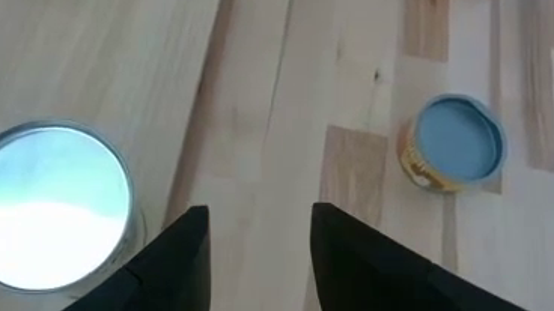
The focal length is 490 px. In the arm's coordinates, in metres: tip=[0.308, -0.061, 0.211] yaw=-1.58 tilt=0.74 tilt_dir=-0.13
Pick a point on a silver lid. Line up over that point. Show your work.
Silver lid: at (42, 205)
Spot straight below the gripper: (197, 299)
Offset right in the image ≈ -0.068 m
Offset up in the image ≈ 0.023 m
Image right, in the arm's axes = (cos(yaw), sin(yaw)) = (cos(-1.58), sin(-1.58)) = (-0.009, -1.000)
Image up, in the arm's axes = (-sin(yaw), cos(yaw)) = (1.000, -0.009)
Move = offset right × image right + offset up × image up = -0.068 × (-0.009, -1.000) + 0.023 × (1.000, -0.009) = (0.024, 0.068) m
Target = tip + move = (0.308, -0.061) + (0.024, 0.068) = (0.332, 0.007) m
Distance to move = √(0.024² + 0.068²) = 0.072 m
Lined up before the move (within 0.02 m)? 0.072 ≥ 0.02, so no
